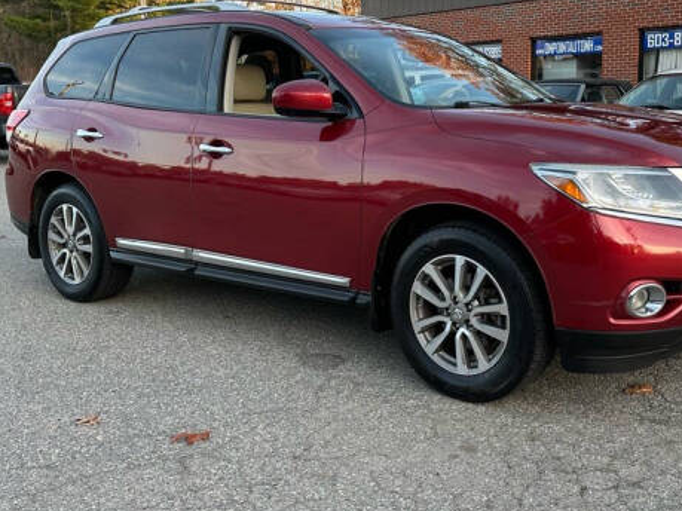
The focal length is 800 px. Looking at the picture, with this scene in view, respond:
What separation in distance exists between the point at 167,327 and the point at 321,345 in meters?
1.01

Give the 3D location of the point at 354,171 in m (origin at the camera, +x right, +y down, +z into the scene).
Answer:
(0.06, -0.39, 3.68)

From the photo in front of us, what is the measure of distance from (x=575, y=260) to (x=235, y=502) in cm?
150

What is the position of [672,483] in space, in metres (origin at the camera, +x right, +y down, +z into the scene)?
(1.16, 0.80, 2.78)

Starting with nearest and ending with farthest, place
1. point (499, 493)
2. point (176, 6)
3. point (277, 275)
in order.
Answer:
1. point (499, 493)
2. point (277, 275)
3. point (176, 6)

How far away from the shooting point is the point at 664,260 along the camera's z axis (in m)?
2.98

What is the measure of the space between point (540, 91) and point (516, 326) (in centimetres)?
183

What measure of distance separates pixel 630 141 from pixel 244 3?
2685mm

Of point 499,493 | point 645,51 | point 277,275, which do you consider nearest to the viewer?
point 499,493

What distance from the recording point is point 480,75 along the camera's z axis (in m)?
4.34

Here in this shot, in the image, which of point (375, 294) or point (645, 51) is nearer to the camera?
point (375, 294)

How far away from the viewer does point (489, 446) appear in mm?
3114

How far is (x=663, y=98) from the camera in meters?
10.4

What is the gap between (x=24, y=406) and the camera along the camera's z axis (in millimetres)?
3737

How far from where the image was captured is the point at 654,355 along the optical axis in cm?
312

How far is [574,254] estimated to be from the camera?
9.92 ft

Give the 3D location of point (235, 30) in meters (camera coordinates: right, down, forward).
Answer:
(-0.59, -1.26, 4.42)

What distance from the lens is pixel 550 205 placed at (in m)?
3.07

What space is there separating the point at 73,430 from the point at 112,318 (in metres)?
1.66

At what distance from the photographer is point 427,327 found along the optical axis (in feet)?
11.8

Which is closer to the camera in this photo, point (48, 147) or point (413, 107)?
point (413, 107)

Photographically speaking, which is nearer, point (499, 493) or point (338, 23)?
point (499, 493)

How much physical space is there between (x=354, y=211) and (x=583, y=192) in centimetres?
110
